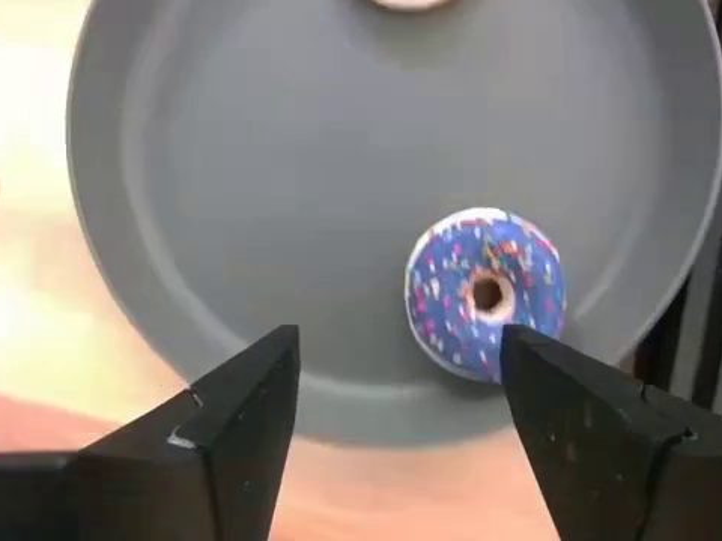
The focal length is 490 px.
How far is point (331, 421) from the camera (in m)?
0.15
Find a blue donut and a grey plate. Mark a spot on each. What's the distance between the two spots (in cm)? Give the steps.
Blue donut: pixel (488, 293), depth: about 14.9 cm
Grey plate: pixel (263, 181), depth: about 16.5 cm
Gap in the image plane: about 8.1 cm
Depth gap = 16.5 - 14.9 = 1.6 cm
Straight-line distance = sqrt(gap in the image plane^2 + depth gap^2) = sqrt(8.1^2 + 1.6^2) = 8.3 cm
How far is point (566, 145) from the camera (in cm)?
15.9
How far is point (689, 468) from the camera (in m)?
0.06
